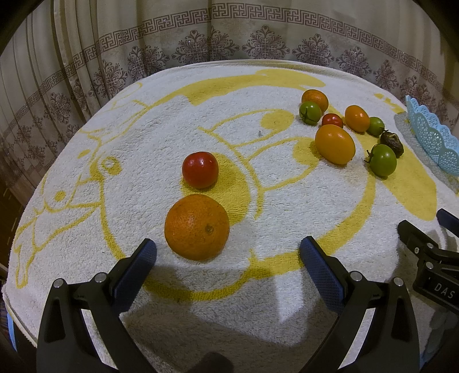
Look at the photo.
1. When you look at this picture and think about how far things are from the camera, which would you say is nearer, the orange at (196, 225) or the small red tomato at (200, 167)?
The orange
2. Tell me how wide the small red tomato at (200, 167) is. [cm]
About 2.8 cm
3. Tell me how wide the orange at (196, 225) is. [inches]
About 1.4 in
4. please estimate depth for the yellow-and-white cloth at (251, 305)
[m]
About 0.087 m
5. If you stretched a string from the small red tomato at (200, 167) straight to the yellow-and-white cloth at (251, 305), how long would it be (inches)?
About 3.9 in
